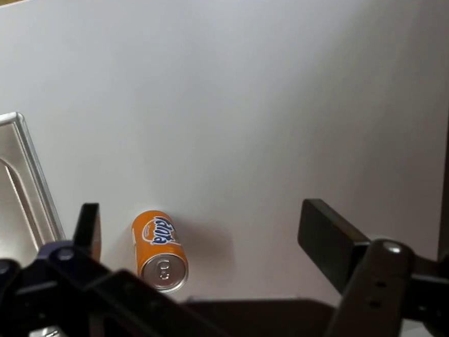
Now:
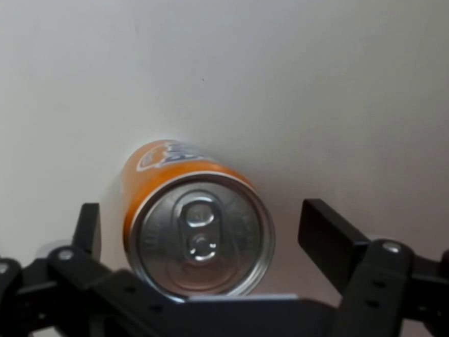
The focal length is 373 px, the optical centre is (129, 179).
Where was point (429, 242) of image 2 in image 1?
[267, 259]
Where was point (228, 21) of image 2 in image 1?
[179, 161]
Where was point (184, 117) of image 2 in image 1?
[155, 201]
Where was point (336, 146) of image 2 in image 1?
[226, 216]
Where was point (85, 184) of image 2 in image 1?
[106, 227]
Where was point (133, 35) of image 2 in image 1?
[134, 165]
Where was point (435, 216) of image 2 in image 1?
[270, 248]
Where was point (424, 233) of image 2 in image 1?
[265, 255]
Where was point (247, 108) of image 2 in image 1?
[185, 198]
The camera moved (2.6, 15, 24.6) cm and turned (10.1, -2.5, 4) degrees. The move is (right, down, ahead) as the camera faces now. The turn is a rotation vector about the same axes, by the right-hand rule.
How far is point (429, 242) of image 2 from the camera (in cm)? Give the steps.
Match in image 1: (267, 259)
Lens distortion: small
Corrected for the turn = (267, 259) rotated by (-10.1, 2.5, -4) degrees = (302, 322)
Shift in x = 302 − 429 = -127 px
Pixels from centre = 302 − 129 = 173 px
Depth = (focal length × move right − pixels from centre × move ahead) / shift = (373 × 2.6 − 173 × 24.6) / (-127) = (969.8 − 4255.8) / (-127) = -3286 / (-127) = 25.9 cm
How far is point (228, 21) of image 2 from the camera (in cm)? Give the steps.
Match in image 1: (179, 161)
Lens distortion: small
Corrected for the turn = (179, 161) rotated by (-10.1, 2.5, -4) degrees = (197, 223)
Shift in y = 223 − 21 = 202 px
Pixels from centre = 223 − 179 = 44 px
Depth = (focal length × move down − pixels from centre × move ahead) / shift = (373 × 15 − 44 × 24.6) / 202 = (5595 − 1082.4) / 202 = 4512.6 / 202 = 22.3 cm
